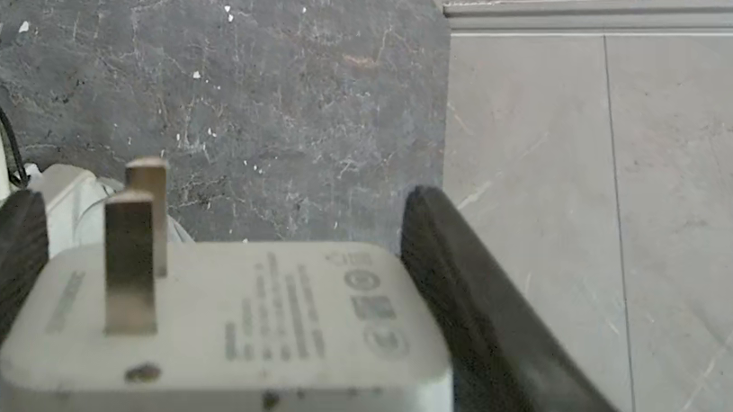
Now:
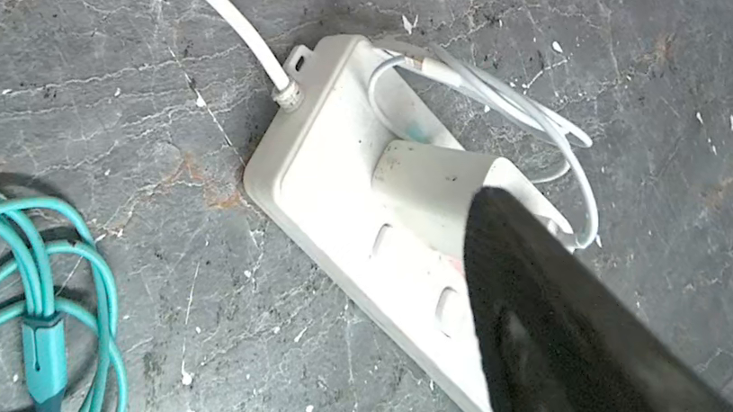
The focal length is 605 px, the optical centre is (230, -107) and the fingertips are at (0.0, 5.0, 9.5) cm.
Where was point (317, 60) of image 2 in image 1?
[43, 183]
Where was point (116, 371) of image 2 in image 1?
out of view
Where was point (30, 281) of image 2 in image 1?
out of view
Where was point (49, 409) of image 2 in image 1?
out of view
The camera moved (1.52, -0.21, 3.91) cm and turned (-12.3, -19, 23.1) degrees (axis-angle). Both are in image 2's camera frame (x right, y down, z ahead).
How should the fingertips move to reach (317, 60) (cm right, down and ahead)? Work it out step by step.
Same point in image 1: (43, 183)
Lens distortion: small, but non-square pixels can throw off triangulation
Depth ~ 27.7 cm
Right of the camera ~ 4.0 cm
Down from the camera ~ 7.2 cm
Offset = (right, down, depth) - fingertips = (4.0, 7.2, 27.7) - (0.0, 5.0, 9.5) = (4.0, 2.2, 18.2) cm
Would closing now pinch that exact spot? no
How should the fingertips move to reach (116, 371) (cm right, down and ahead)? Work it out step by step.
Same point in image 1: out of view, so can't triangulate
Depth ~ 21.4 cm
Right of the camera ~ -4.0 cm
Down from the camera ~ 15.9 cm
Offset = (right, down, depth) - fingertips = (-4.0, 15.9, 21.4) - (0.0, 5.0, 9.5) = (-4.0, 10.9, 11.9) cm
Would closing now pinch that exact spot? no
